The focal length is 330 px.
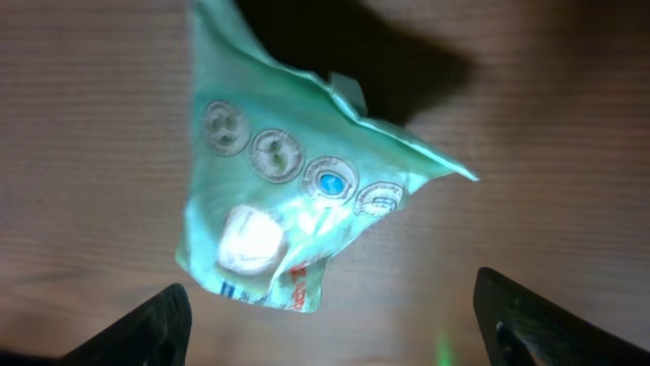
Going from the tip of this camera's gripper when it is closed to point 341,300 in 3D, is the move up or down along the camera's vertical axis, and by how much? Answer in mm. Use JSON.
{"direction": "down", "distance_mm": 36}

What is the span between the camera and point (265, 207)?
8.8cm

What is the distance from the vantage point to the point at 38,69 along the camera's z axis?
10.8 cm

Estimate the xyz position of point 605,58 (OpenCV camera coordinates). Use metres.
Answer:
(0.076, -0.033, 0.087)

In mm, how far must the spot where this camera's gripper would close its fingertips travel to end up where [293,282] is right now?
13

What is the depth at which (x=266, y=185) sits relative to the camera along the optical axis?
0.280 feet

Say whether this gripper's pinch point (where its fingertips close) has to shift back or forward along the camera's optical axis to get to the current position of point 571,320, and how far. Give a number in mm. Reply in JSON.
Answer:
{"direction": "back", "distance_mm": 34}

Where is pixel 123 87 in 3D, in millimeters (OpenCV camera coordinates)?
(-67, -31, 110)

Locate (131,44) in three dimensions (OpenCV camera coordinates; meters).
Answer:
(-0.057, -0.041, 0.098)

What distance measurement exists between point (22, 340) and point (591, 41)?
1.571 feet

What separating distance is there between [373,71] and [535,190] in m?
0.077

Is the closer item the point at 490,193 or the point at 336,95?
the point at 336,95

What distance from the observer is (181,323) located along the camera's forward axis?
82mm

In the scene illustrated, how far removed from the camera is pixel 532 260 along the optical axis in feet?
0.492

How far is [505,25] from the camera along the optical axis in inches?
3.32

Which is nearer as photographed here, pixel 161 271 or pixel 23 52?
pixel 23 52

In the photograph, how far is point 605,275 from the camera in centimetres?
15.2

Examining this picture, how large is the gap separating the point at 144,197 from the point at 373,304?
0.137m

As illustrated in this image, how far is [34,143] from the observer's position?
0.433ft

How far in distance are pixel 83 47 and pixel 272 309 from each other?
0.568 ft

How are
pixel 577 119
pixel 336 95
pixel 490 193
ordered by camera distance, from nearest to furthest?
pixel 336 95 < pixel 577 119 < pixel 490 193

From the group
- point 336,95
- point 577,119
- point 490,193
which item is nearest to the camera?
point 336,95

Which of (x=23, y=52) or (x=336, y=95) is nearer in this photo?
(x=336, y=95)

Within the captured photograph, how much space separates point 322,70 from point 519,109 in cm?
6.1

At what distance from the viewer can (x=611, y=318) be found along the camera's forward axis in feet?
0.584

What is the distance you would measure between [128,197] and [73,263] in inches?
3.65

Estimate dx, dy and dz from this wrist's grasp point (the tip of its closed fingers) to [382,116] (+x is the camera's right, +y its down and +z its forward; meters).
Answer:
(0.020, -0.056, 0.011)
